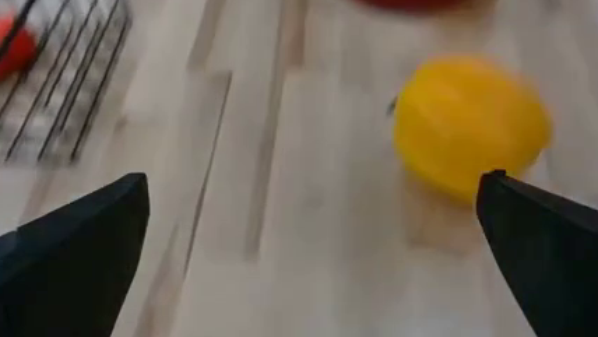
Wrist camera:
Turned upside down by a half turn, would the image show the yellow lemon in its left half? Yes.
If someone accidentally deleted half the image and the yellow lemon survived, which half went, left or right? Left.
